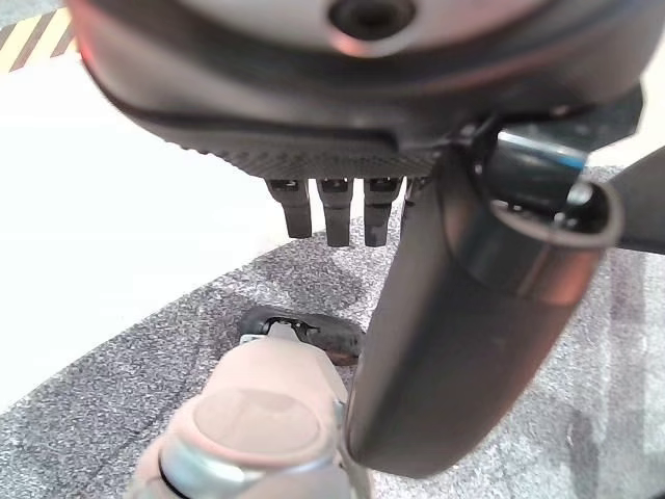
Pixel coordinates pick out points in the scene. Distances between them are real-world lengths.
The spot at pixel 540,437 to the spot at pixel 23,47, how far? Around 104.5 centimeters.
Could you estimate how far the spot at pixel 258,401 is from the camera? Around 19.3 centimeters.
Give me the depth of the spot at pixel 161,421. Around 43.7 centimeters.
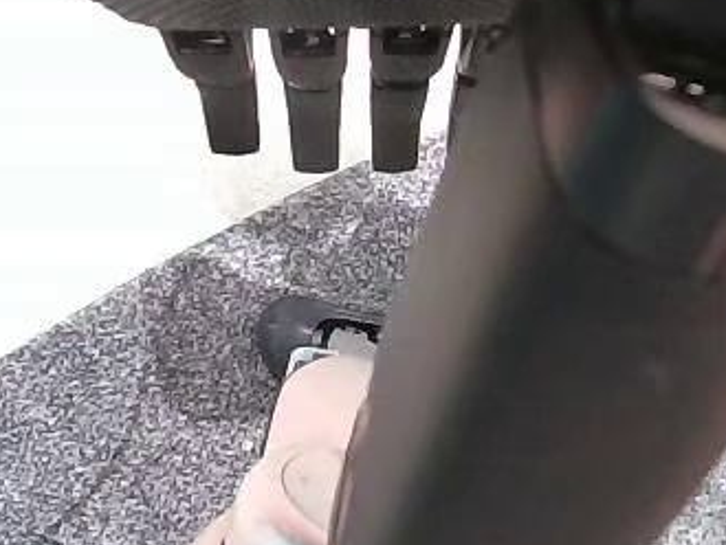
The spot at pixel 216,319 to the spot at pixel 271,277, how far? Around 5.0 centimeters.
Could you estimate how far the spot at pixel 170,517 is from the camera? Around 48.4 centimeters.
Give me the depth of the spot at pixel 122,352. Around 47.9 centimeters.
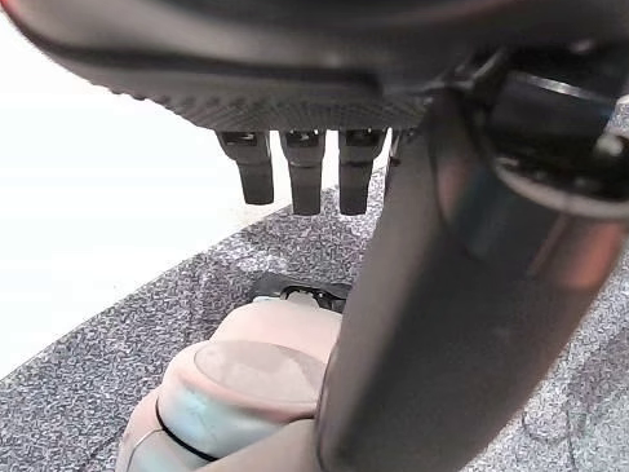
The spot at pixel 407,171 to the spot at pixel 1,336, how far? Around 56.0 centimeters.
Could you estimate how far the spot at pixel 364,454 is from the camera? Around 9.4 centimeters.
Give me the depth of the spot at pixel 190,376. Around 17.7 centimeters.
